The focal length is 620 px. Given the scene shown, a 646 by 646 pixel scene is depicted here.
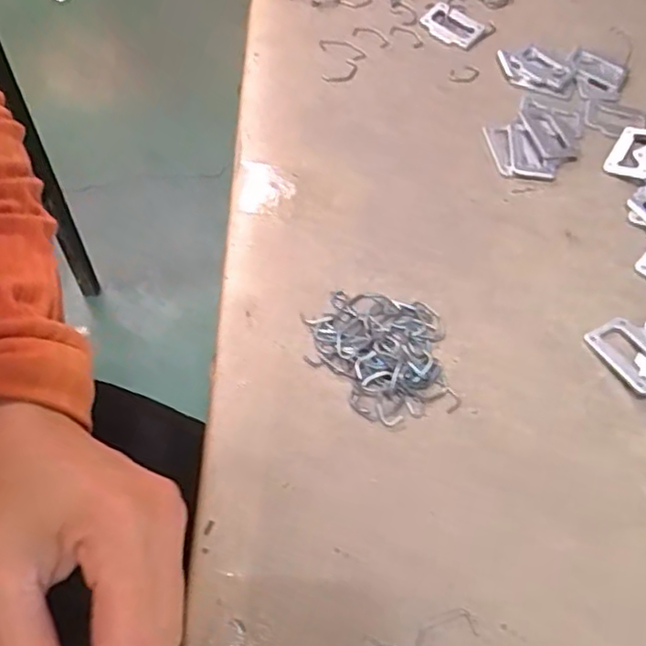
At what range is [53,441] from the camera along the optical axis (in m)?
0.226

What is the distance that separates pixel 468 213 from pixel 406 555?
0.244 metres

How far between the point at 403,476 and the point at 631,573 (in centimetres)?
12.6

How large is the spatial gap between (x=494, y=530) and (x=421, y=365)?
99 mm

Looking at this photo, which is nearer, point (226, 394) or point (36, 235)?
point (36, 235)

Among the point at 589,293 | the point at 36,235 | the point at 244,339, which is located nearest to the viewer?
the point at 36,235

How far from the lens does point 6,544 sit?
20.2cm

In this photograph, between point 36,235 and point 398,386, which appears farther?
point 398,386

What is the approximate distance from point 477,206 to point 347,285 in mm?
125

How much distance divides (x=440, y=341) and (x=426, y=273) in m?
0.053

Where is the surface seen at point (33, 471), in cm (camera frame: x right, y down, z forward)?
(-9.8, 5.0, 21.3)

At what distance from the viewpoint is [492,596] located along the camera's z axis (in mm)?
313

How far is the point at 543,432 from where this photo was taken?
0.361 m

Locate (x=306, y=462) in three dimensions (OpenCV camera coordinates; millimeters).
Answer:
(-9, 76, 340)

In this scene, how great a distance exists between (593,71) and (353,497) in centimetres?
42.1

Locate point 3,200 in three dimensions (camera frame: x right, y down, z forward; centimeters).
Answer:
(-14.9, -5.7, 29.2)

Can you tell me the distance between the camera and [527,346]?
1.277 ft

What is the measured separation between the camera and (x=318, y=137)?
0.470 m

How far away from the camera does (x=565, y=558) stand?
1.064 ft

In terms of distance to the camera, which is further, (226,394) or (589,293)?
(589,293)

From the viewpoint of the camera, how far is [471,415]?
36.4 cm

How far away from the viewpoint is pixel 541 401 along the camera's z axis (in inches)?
14.59

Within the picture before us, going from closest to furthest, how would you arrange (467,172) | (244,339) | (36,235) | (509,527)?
1. (36,235)
2. (509,527)
3. (244,339)
4. (467,172)
